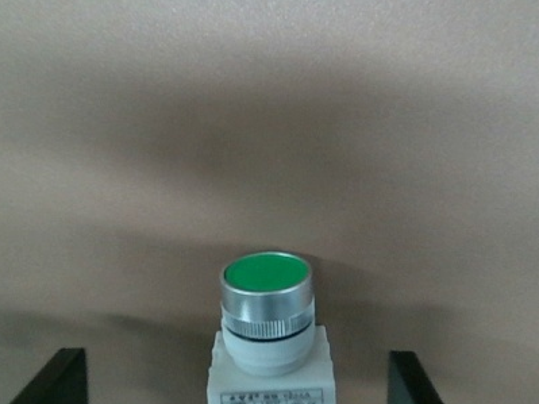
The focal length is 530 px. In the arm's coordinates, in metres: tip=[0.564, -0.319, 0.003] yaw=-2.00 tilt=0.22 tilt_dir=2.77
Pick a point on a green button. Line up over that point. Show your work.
Green button: at (268, 362)
Going straight down, the gripper lands at: (238, 363)
Offset right in the image ~ 0.010 m
Offset up in the image ~ 0.008 m
Image right, in the arm's axes = (cos(yaw), sin(yaw)) = (cos(-2.00), sin(-2.00)) = (-0.416, -0.909)
Image up, in the arm's axes = (-sin(yaw), cos(yaw)) = (0.909, -0.416)
Move = offset right * image right + offset up * image up = 0.010 * (-0.416, -0.909) + 0.008 * (0.909, -0.416) = (0.003, -0.012) m
New position = tip + move = (0.564, -0.319) + (0.003, -0.012) = (0.567, -0.331) m
Distance to move = sqrt(0.003**2 + (-0.012)**2) = 0.012 m
Lined up to begin with (within 0.02 m)? 0.012 < 0.02, so yes
